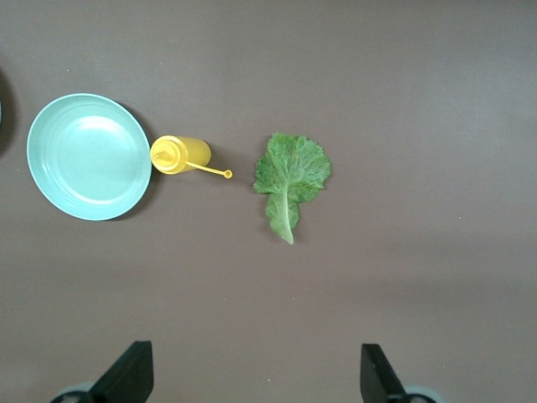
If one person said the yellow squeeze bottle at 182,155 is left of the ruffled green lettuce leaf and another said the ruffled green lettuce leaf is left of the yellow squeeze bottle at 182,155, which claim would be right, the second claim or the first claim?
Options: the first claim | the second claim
the first claim
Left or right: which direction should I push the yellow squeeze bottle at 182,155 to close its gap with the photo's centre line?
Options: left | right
right
